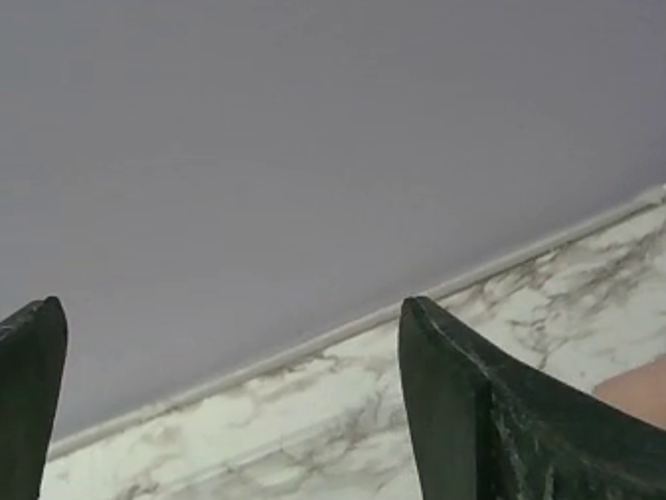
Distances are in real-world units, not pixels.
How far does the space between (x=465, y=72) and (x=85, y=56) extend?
0.29 meters

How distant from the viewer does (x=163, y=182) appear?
60.9cm

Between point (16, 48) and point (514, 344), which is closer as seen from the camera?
point (16, 48)

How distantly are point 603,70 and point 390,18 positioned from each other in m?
0.20

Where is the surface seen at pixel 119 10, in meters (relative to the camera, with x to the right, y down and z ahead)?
(-0.147, -0.165, 0.517)

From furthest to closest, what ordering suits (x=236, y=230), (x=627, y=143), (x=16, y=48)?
(x=627, y=143) → (x=236, y=230) → (x=16, y=48)

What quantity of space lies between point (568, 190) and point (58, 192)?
1.458 ft

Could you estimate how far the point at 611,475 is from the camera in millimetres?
69

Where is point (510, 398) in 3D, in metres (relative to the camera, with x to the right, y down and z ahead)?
(0.021, 0.018, 0.096)

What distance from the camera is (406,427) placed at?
644 millimetres

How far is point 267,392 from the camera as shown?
718 millimetres

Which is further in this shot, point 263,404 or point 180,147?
point 263,404

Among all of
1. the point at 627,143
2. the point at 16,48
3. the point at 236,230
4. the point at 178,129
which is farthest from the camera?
the point at 627,143

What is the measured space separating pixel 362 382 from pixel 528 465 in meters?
0.62

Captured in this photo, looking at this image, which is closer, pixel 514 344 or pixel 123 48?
pixel 123 48

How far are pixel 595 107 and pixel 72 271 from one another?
46.3cm

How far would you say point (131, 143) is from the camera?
581 millimetres

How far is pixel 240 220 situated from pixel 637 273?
1.112ft

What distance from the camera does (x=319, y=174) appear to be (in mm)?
641

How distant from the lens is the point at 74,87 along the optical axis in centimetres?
54.2

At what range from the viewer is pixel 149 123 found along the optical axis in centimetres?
57.4

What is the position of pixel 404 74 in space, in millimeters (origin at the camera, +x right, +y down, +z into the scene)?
(54, -137, 605)

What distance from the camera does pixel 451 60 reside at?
608 millimetres
